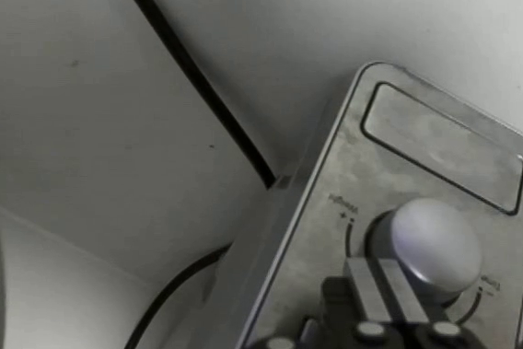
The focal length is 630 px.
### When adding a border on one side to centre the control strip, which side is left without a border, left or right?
left

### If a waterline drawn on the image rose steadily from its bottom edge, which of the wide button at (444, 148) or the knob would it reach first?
the knob

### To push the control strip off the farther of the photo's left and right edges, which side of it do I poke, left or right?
right

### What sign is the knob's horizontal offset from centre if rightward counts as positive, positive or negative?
positive

